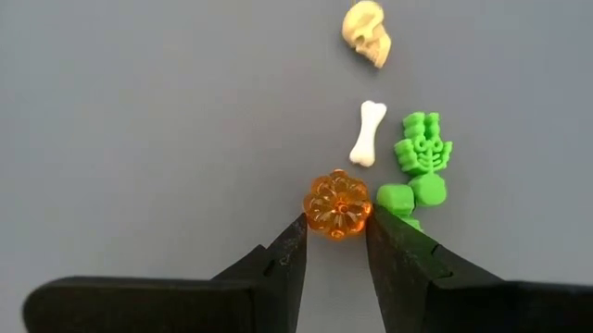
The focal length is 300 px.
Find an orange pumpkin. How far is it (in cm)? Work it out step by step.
Position in the image: (338, 203)
Edge pixels: (324, 234), (351, 177)
Apparent size = sqrt((351 - 324)**2 + (234 - 177)**2) = 63 px
Actual size ~ 2.1 cm
Distance = focal length * actual size / apparent size = 300 * 2.1 / 63 = 10.0 cm
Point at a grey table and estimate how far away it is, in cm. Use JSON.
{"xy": [139, 139], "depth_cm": 11.1}
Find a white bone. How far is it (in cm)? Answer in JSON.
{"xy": [369, 132], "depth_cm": 11.1}
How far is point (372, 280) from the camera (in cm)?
11.1
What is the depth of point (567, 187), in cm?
12.1
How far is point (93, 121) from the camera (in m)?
0.11
